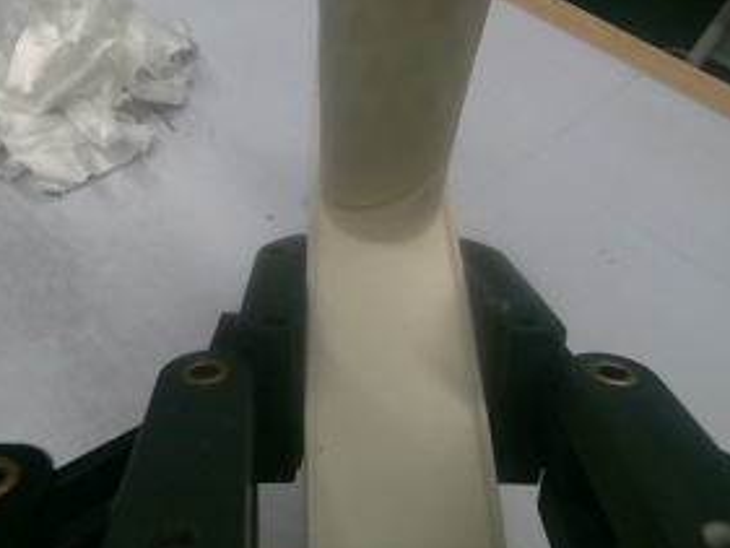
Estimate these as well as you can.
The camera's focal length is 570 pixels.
Question: Tell me the distance from the camera to the point at (611, 11). In centimetres, please. Digits only.
Answer: 163.6

Question: Tell me the distance from the camera to the point at (48, 71). In centimetres, please. Digits only.
Answer: 22.3

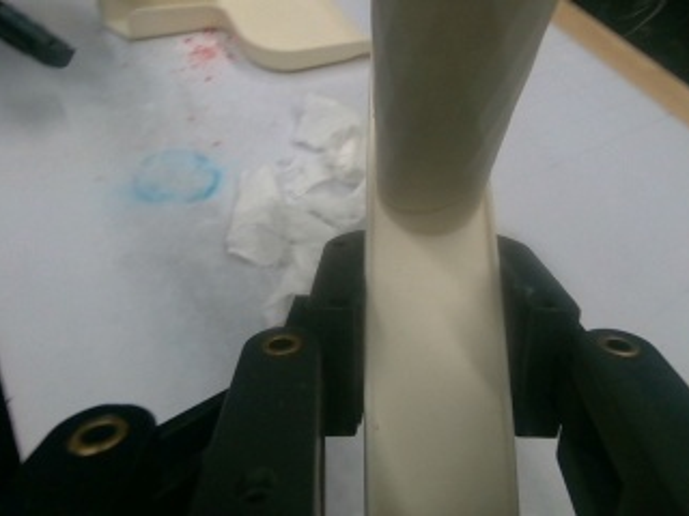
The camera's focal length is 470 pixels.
Question: Tell me the distance from the camera to the point at (259, 297). In centimetres, please. Digits only.
Answer: 24.6

Question: Tell me the distance from the camera to the point at (522, 158). In centimetres, please. Digits only.
Answer: 32.9

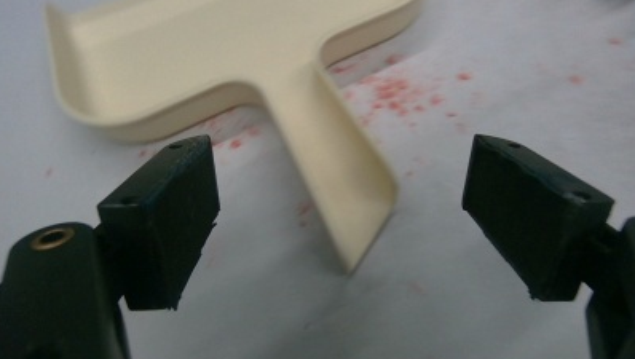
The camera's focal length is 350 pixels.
Question: Tell me the distance from the camera to the point at (125, 206). In centimetres, please. Digits only.
Answer: 6.8

Question: Tell me the distance from the camera to the point at (227, 273). In centimetres, please. Digits only.
Answer: 12.3

